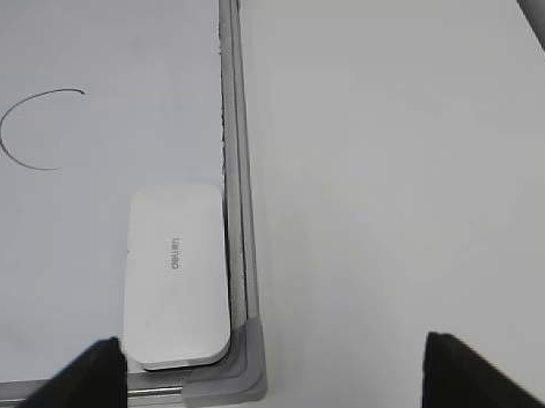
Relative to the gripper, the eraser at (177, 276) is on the left.
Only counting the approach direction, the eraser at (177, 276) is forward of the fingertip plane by 20 cm.
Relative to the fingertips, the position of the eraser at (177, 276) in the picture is higher.
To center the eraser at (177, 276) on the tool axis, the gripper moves 5 cm to the left and 8 cm down.
